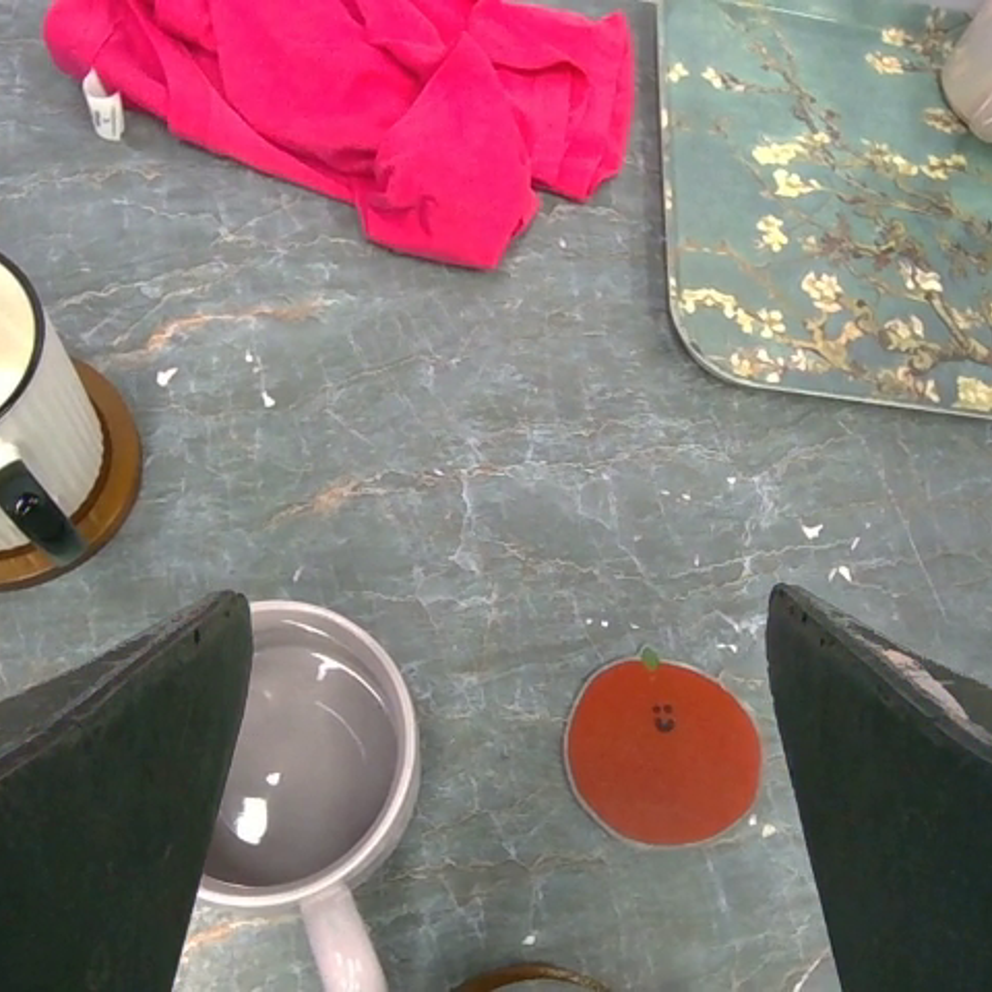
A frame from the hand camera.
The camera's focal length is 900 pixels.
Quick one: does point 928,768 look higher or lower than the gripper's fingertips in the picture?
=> lower
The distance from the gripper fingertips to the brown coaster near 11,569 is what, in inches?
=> 11.1
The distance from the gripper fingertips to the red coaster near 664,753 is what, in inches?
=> 10.1
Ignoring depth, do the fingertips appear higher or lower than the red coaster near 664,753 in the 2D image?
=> higher
